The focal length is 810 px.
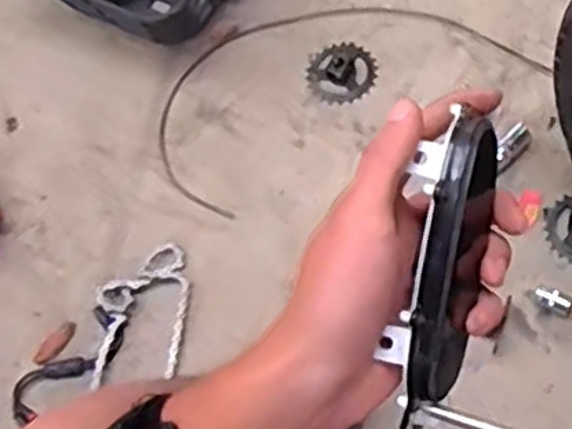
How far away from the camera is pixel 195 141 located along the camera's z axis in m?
1.02

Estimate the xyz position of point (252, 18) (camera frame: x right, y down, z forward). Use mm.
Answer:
(-39, -253, 1074)

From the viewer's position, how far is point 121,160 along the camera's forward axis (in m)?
1.04

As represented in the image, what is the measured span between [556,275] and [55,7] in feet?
2.41

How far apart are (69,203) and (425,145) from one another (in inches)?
29.45

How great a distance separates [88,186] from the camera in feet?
3.38

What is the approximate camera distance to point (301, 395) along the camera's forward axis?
1.072 feet

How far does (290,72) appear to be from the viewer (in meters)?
1.03

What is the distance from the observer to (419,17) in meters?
1.04

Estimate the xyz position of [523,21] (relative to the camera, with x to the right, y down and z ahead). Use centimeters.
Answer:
(30.2, -24.8, 100.0)

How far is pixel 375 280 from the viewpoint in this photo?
1.064ft

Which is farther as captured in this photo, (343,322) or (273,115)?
(273,115)

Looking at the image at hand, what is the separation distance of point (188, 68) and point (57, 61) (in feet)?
0.56

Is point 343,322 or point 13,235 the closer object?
point 343,322

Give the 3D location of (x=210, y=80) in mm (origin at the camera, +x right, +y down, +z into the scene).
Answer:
(-89, -167, 1050)

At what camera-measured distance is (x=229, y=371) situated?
13.45 inches

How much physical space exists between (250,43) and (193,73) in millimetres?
80

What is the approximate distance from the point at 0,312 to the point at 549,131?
654mm

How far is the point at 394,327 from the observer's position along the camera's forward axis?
0.34 m

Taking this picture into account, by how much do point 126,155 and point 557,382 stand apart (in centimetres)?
57.4
